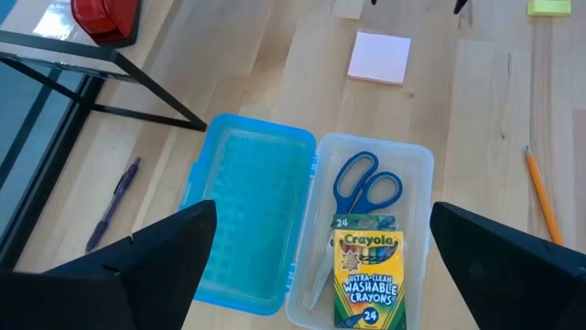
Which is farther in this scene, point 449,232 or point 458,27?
point 458,27

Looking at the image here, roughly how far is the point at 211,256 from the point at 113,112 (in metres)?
0.280

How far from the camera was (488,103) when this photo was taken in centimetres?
38.2

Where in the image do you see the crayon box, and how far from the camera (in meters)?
(368, 279), 0.301 meters

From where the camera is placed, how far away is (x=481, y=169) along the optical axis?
35.6 cm

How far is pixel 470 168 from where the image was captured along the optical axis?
1.175 ft

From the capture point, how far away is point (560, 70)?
1.259ft

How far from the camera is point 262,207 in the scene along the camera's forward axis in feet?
1.217

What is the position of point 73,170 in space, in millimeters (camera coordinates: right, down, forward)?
(-324, 4, 428)

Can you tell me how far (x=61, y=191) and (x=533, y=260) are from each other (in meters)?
0.526

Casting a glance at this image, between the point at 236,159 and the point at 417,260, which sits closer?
the point at 417,260

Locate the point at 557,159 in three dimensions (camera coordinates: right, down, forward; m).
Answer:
(0.311, -0.009, 0.349)

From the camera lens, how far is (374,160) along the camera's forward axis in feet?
1.197

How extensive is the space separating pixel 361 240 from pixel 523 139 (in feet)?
0.799

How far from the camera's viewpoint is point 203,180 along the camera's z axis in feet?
1.214

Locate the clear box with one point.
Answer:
[417,166]

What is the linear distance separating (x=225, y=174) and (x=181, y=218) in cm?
29.7

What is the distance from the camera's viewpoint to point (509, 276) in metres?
0.073
